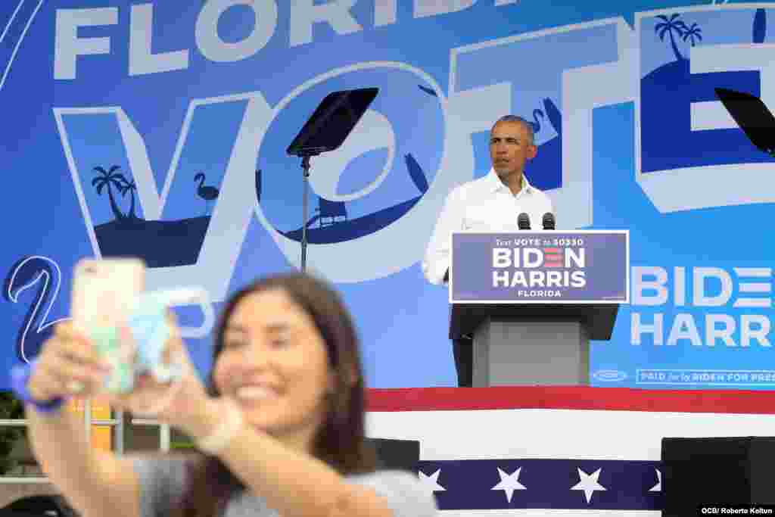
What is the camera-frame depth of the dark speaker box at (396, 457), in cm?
853.9
